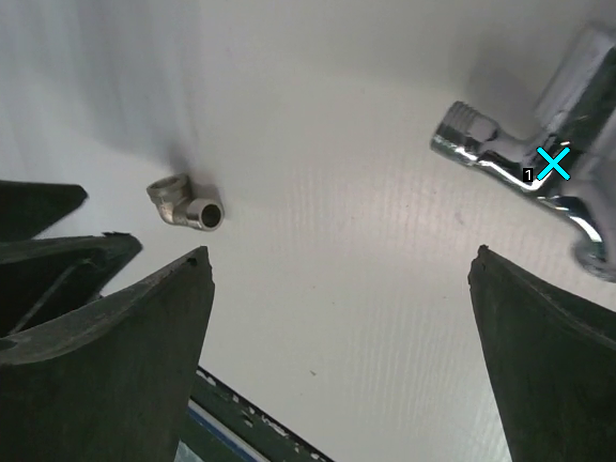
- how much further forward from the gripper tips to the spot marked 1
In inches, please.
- 0.6 inches
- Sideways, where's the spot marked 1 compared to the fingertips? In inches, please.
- 2.5 inches to the right
